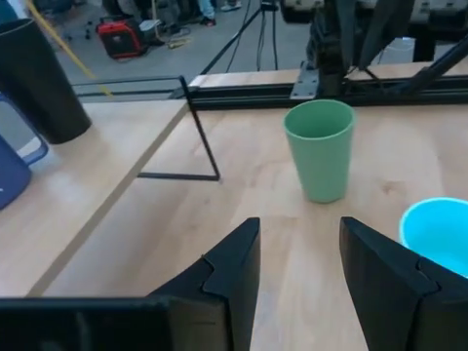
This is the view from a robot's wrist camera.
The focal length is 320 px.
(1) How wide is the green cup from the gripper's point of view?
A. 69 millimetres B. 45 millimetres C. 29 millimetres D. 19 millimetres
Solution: A
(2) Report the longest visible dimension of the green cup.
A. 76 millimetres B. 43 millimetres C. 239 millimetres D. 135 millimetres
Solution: D
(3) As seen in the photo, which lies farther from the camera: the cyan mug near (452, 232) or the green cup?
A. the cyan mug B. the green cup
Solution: B
